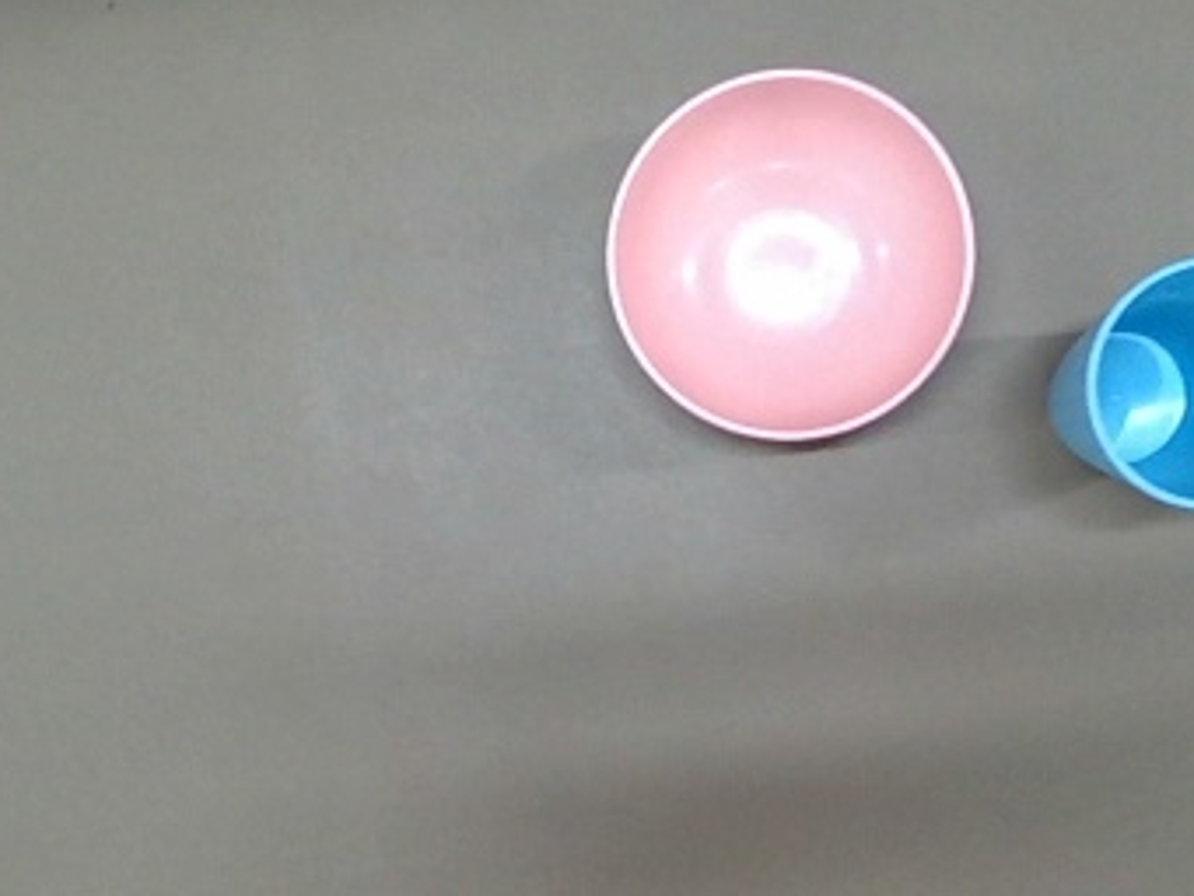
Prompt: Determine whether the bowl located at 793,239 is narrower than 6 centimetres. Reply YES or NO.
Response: NO.

